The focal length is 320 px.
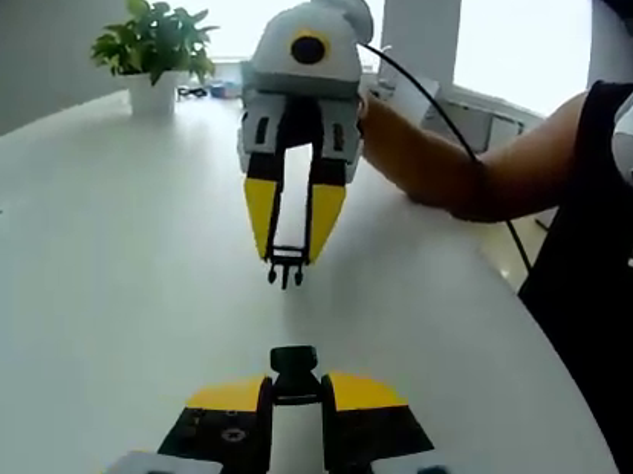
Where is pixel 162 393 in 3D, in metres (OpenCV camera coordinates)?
(-0.087, 0.093, 0.158)

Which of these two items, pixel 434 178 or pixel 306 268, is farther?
pixel 434 178

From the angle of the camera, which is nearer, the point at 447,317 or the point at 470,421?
the point at 470,421

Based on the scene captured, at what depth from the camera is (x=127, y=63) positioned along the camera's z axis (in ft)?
2.258

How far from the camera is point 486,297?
268 mm

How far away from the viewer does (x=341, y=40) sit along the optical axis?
199 mm

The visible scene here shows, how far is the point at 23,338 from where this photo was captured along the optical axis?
15.4cm

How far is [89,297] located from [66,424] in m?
0.114

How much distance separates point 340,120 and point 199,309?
0.174 m

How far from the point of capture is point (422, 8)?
5.987ft

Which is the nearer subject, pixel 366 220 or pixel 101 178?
pixel 366 220

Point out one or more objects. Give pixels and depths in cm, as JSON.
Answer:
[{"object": "buckle", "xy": [295, 372], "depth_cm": 12.9}, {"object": "potted green plant", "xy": [153, 55], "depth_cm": 65.1}]

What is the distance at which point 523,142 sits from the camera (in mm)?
342

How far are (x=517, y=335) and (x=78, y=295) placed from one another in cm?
36.1

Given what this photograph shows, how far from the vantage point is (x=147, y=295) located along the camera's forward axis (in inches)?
8.80

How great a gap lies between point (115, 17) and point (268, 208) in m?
2.434

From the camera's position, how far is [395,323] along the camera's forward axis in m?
0.233

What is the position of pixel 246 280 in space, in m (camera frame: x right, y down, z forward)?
(-0.056, 0.036, 0.257)
